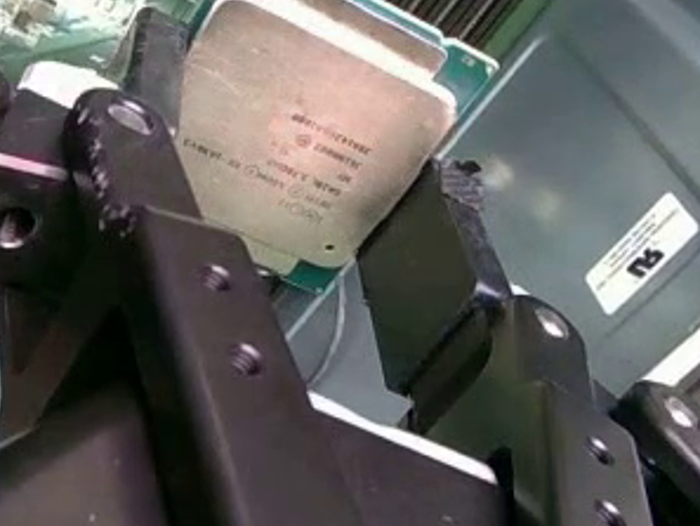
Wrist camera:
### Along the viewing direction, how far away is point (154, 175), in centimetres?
10.0 centimetres.

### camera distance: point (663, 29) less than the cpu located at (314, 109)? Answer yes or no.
No.

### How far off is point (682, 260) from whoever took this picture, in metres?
0.222 metres.

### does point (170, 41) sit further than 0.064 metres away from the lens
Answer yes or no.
Yes.

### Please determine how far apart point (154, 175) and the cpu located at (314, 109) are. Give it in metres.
0.048 metres.

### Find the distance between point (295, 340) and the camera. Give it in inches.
14.4 inches.

